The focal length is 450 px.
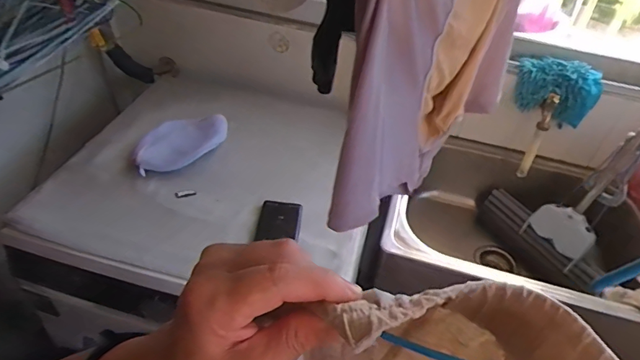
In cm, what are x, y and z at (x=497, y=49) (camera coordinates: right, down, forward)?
(19.6, -14.5, 49.9)

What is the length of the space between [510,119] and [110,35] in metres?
0.892

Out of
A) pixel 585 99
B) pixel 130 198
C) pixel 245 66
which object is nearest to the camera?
pixel 130 198

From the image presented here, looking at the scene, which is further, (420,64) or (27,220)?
(27,220)

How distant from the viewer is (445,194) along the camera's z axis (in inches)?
46.91

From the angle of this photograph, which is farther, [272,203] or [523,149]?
[523,149]

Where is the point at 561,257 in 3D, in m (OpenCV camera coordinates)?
(0.553, 0.177, 1.029)

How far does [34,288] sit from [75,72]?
412mm

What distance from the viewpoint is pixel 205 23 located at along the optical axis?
1.075 m

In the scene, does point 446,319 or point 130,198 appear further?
point 130,198

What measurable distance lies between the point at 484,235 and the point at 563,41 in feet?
1.849

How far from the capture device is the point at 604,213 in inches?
38.41

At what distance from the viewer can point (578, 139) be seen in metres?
1.064

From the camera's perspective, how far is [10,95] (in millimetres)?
734

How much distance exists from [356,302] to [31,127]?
2.842ft

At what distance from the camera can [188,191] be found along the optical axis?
85.2cm

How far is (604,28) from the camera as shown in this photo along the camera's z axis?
146.9 centimetres

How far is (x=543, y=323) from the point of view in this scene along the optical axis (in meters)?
0.199

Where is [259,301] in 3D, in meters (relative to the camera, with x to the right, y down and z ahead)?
(-0.029, 0.059, 0.218)

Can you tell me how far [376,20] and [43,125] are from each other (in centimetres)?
80.7

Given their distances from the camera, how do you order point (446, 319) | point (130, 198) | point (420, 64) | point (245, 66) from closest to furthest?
point (446, 319) < point (420, 64) < point (130, 198) < point (245, 66)

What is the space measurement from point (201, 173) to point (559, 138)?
835 millimetres

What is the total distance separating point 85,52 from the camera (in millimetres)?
844
